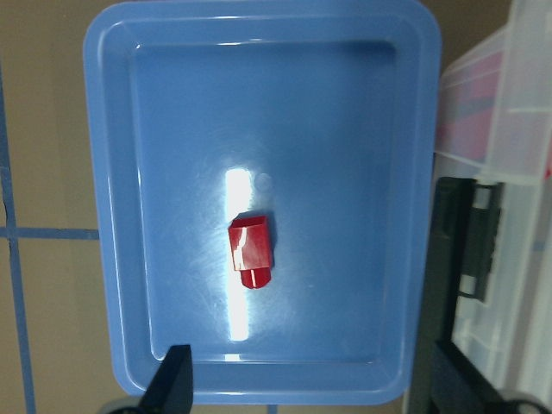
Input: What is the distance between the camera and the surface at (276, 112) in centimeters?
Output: 32.6 cm.
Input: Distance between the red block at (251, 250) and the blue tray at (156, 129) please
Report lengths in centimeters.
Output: 12.7 cm.
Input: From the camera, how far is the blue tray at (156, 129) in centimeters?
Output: 33.0 cm.
